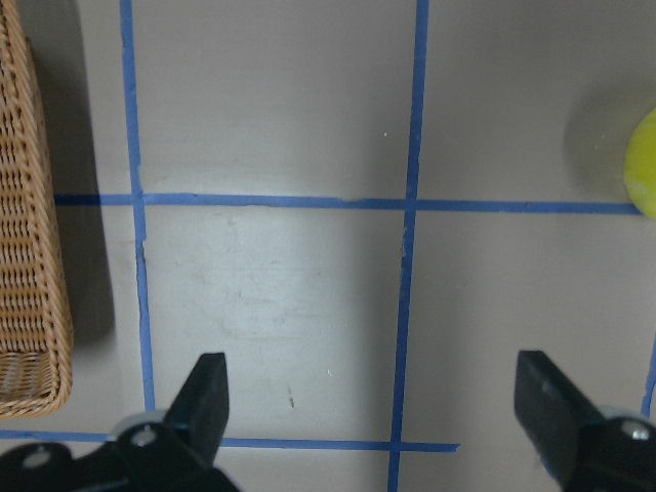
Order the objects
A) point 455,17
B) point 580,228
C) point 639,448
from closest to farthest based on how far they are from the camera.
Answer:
point 639,448 < point 455,17 < point 580,228

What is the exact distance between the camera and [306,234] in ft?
1.402

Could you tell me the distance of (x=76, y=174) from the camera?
41.8 cm

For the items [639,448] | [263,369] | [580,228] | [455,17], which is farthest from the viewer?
[263,369]

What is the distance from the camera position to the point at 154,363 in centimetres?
45.7

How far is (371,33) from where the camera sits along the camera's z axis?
390 millimetres

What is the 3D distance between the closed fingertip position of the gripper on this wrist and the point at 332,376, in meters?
0.311

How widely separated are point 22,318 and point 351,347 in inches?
11.85

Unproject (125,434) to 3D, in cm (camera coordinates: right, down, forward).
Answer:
(-4.3, 3.9, 9.8)

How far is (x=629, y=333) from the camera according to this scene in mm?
444

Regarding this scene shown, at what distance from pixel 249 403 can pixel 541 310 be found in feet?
0.950

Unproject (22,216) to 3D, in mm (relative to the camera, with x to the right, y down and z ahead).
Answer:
(-272, -24, 413)

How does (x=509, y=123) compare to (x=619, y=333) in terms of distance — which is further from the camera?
(x=619, y=333)

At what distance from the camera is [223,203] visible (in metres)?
0.422

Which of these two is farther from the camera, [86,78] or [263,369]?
[263,369]

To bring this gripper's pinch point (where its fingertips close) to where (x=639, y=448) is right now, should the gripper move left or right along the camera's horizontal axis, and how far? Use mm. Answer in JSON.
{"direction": "right", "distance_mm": 47}

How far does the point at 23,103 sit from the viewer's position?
348 mm

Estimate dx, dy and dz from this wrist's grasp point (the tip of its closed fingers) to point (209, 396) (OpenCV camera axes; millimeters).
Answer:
(-44, 1, -36)

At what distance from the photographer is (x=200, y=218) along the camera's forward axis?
425 millimetres

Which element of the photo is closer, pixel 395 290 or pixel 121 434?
pixel 121 434

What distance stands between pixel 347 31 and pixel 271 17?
63mm

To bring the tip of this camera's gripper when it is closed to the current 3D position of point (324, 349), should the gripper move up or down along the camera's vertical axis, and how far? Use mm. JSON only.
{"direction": "down", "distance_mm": 60}

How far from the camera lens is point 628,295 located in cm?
43.6

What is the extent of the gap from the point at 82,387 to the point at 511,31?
0.503m

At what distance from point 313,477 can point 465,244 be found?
0.911ft

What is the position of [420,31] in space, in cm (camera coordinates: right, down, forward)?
(6.8, -17.3, 38.9)

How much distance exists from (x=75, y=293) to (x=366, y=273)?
269 mm
